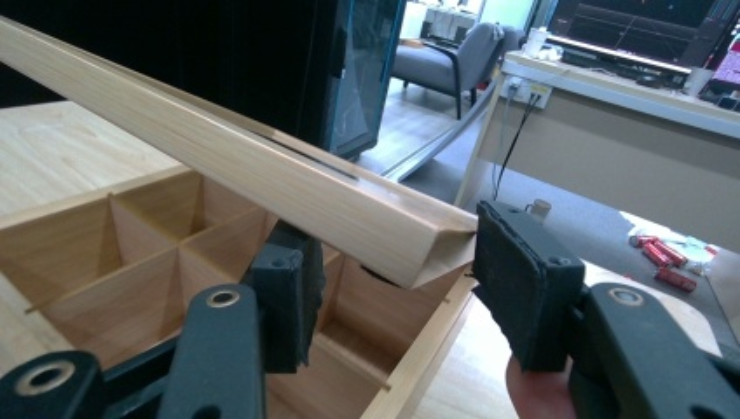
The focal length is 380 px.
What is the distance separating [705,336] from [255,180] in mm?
443

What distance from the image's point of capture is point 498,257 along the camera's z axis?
0.277 feet

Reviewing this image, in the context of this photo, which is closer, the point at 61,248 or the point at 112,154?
the point at 61,248

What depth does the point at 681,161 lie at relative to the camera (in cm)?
127.7

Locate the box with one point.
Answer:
[131, 262]

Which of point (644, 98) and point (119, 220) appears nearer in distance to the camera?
point (119, 220)

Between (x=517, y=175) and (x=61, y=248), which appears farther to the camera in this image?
(x=517, y=175)

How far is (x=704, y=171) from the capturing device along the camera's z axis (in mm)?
1260

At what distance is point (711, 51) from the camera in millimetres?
1423

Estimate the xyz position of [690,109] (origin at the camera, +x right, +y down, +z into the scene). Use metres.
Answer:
(1.017, -0.317, 1.193)

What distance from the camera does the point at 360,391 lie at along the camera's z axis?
0.537 ft

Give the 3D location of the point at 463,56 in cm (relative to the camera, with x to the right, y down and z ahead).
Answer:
(76.7, -124.3, 308.5)

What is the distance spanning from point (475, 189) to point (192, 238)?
1608 millimetres

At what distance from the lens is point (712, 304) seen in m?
1.616

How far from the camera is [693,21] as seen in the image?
4.626 ft

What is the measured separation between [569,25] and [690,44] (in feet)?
1.420

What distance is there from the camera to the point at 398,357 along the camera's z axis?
0.848ft

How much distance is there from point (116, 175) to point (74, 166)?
0.147 ft
